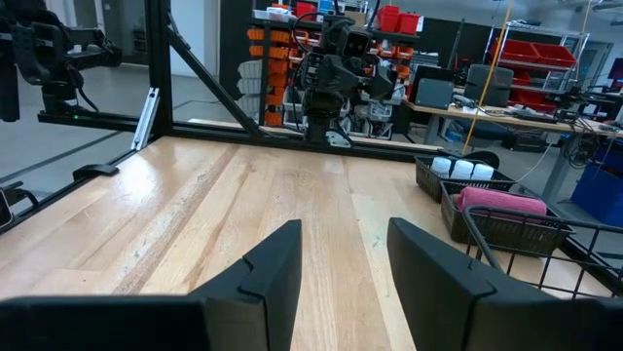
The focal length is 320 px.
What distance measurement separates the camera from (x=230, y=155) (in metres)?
0.669

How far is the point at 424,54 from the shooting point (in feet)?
13.654

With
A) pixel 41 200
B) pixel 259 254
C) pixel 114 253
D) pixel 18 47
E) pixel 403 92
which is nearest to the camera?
pixel 259 254

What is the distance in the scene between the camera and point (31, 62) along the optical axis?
2.069ft

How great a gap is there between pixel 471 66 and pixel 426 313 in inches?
143.40

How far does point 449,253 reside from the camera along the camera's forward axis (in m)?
0.078

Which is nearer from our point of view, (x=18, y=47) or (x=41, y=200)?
(x=41, y=200)

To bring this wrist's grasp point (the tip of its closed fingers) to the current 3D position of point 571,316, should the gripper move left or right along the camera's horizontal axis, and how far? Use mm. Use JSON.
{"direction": "right", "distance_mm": 21}

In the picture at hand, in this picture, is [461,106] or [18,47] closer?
[18,47]

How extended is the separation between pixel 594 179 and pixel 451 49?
2.511 metres

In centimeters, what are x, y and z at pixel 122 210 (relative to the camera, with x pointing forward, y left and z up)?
(42.4, 25.9, -4.3)

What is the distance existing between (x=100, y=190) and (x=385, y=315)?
0.434 metres

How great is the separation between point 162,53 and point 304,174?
0.400 metres

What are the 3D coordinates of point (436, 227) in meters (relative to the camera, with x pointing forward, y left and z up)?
(0.482, -0.189, -0.076)

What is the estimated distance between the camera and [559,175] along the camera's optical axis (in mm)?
2711

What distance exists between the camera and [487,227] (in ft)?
1.393

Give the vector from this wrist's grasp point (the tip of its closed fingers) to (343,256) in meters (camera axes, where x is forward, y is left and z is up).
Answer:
(0.278, -0.026, -0.078)

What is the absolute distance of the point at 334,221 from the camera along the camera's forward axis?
465mm

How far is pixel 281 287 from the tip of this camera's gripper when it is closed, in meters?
0.042

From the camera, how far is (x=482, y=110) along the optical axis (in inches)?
93.01

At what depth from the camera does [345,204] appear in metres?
0.520

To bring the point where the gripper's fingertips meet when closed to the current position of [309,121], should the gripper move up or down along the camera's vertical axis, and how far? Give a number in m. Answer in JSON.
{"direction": "up", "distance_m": 0.150}

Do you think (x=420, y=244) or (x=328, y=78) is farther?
(x=328, y=78)

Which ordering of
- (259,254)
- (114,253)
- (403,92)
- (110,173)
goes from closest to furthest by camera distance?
(259,254), (114,253), (110,173), (403,92)

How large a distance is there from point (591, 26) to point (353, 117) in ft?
13.600

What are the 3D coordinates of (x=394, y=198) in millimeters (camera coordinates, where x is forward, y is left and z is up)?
(563, -145, -36)

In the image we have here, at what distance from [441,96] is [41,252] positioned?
90.81 inches
